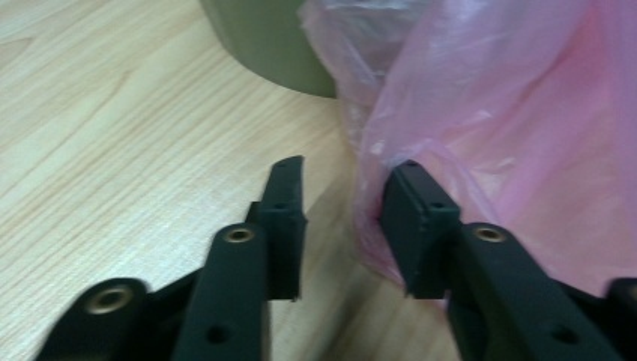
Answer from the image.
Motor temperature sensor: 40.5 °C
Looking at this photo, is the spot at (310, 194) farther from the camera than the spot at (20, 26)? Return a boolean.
false
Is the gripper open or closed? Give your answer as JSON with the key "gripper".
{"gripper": "open"}
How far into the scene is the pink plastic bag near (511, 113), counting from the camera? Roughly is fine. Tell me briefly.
11cm or so.
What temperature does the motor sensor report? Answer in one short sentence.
The motor sensor reports 40.5 °C.
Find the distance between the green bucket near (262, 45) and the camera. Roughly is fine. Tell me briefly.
Roughly 12cm.
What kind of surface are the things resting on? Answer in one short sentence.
They are resting on a pale surface with a wood-grain pattern.
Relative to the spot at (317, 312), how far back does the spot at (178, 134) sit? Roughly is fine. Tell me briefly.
3cm behind.
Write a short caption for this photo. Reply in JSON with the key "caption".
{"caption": "A black gripper beside a thin pink plastic bag, with a green object behind"}
